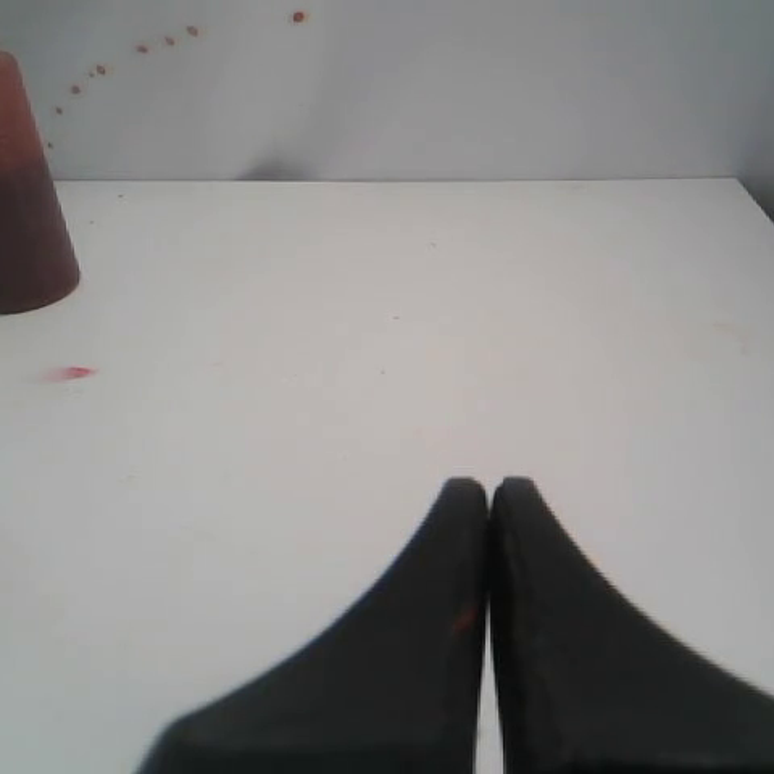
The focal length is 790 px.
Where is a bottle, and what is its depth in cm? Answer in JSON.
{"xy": [12, 194], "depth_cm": 47.0}
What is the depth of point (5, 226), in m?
0.479
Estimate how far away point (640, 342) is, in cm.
48.8
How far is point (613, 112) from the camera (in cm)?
67.3
